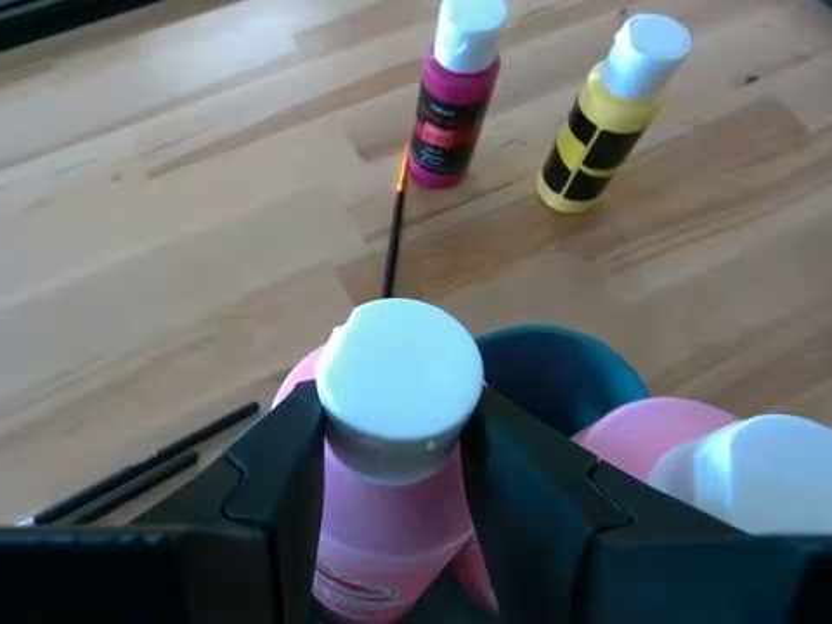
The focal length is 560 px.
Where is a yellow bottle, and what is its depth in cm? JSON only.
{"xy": [616, 110], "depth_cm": 23.6}
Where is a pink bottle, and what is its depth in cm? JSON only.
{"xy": [461, 61], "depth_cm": 23.4}
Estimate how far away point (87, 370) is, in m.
0.267
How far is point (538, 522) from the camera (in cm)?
6.8
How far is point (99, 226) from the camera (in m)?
0.300
